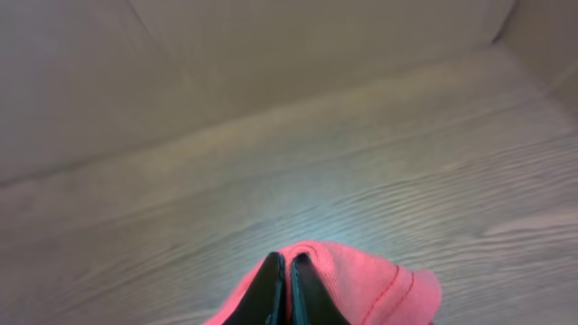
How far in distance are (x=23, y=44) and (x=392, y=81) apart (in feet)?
2.23

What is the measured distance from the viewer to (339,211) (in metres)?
0.55

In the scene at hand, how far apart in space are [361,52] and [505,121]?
1.070 ft

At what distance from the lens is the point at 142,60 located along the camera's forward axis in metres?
0.50

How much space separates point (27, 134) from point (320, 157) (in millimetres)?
587

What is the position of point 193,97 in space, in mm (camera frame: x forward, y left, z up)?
(589, 186, 128)

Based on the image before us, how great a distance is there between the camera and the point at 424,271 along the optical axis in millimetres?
476

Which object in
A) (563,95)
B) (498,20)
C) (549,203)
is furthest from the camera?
(498,20)

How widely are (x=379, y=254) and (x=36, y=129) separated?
69.0 cm

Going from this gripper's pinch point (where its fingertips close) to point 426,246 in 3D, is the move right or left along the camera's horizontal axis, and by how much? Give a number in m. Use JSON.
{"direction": "right", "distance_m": 0.239}

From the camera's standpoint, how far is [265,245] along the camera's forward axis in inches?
21.45

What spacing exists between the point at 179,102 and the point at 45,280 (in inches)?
17.69

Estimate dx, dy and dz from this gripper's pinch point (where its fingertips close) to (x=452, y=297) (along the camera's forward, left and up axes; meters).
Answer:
(0.355, -0.257, -0.176)

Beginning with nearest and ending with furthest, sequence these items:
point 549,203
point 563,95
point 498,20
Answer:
point 549,203, point 563,95, point 498,20

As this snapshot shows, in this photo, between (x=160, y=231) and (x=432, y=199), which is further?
(x=160, y=231)

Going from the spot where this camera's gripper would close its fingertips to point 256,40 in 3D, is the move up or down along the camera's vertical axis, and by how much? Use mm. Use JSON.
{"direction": "up", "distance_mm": 249}

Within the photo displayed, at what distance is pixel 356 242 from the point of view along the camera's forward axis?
519 mm

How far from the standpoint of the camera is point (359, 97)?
26.81 inches

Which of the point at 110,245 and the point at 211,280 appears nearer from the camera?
the point at 211,280

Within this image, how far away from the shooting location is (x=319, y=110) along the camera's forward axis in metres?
0.68

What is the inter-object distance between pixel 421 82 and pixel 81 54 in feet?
2.22

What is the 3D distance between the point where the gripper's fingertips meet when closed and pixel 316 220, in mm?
469

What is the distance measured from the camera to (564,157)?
1.750ft

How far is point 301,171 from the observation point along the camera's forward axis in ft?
2.01

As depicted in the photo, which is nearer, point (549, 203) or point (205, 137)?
point (549, 203)

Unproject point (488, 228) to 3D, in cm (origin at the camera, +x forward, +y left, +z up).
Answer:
(49.2, -34.2, -11.5)

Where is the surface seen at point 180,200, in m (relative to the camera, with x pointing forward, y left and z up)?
(0.630, 0.228, -0.085)
